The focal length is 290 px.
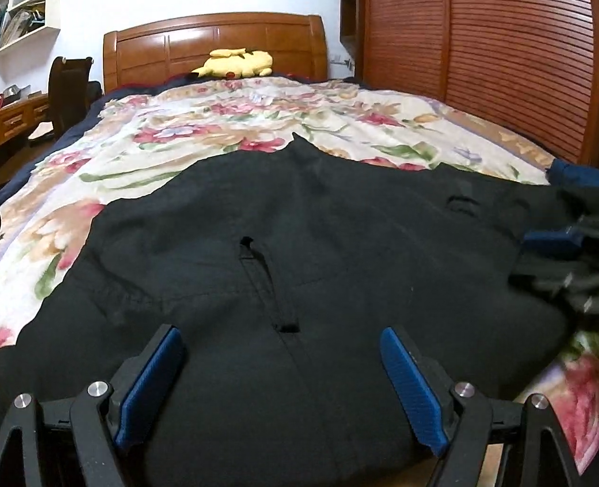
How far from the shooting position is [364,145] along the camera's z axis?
0.528 metres

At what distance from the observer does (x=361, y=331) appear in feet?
0.398

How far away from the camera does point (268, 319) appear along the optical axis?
0.124 m

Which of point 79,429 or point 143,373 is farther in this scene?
point 143,373

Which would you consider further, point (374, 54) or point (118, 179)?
point (374, 54)

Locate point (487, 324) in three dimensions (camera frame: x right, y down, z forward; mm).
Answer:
(90, 37, 117)

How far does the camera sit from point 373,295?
5.43 inches

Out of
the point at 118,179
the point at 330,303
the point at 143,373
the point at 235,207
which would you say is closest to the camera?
the point at 143,373

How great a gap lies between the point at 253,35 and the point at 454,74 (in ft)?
3.944

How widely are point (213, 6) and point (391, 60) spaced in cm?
113.3

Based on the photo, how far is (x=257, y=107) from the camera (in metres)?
0.856

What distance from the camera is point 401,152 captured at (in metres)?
0.509

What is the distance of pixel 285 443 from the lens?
7.9 centimetres

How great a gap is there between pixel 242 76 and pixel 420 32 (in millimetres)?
951

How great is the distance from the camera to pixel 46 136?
96.7 cm

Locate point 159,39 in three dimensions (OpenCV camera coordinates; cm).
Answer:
(-80.8, -123.6, 130.8)

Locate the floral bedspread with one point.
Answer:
(203, 126)

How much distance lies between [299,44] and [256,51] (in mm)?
350

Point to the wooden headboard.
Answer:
(213, 43)
